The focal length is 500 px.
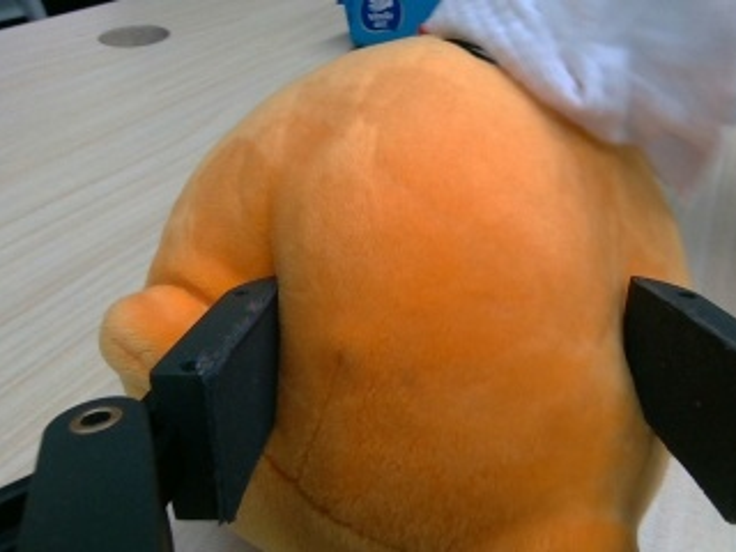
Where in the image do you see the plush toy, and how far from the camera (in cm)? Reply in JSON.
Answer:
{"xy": [442, 286], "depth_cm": 7.4}

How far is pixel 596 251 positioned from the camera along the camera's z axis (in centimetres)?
7.9

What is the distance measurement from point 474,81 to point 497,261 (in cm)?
3.4

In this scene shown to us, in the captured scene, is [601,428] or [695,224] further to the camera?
[695,224]

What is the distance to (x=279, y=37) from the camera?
15.44 inches

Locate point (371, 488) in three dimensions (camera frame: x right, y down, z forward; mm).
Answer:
(1, 31, 73)

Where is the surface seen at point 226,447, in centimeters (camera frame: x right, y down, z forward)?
(-1.8, 2.2, 6.6)

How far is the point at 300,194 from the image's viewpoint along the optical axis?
8.5 cm

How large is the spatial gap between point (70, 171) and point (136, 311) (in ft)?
0.659

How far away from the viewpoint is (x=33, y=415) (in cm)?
15.7

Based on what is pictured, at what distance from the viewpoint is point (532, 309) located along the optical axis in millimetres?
73

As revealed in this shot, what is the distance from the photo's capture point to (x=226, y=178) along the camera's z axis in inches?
3.80

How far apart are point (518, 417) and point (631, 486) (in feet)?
0.084

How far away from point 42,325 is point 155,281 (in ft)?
0.359

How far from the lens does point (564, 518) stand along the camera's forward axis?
7.0 centimetres

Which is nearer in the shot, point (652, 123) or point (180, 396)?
point (180, 396)

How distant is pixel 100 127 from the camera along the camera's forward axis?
286 millimetres

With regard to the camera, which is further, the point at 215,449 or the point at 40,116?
the point at 40,116
